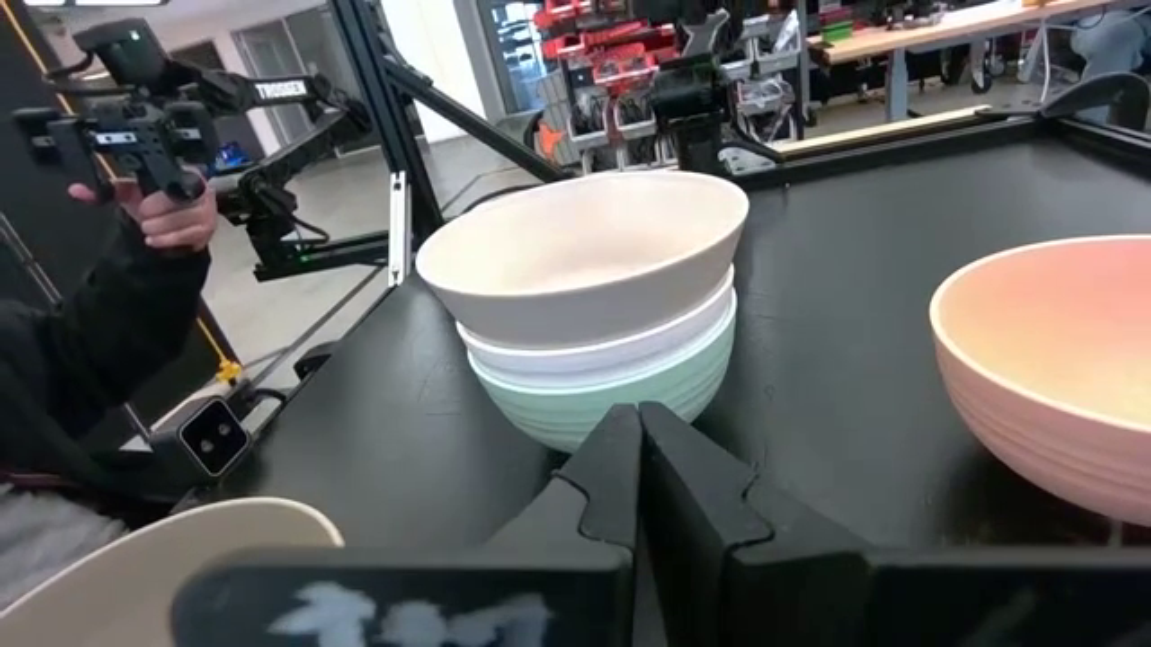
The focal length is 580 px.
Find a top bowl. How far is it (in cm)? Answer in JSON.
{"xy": [588, 257], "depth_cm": 37.0}
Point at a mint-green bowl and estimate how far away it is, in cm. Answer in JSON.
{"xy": [558, 414], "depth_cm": 26.3}
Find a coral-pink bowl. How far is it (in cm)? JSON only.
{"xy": [1040, 311], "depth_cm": 27.9}
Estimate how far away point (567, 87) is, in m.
2.31
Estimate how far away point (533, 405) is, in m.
0.26
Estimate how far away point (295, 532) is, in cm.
23.1
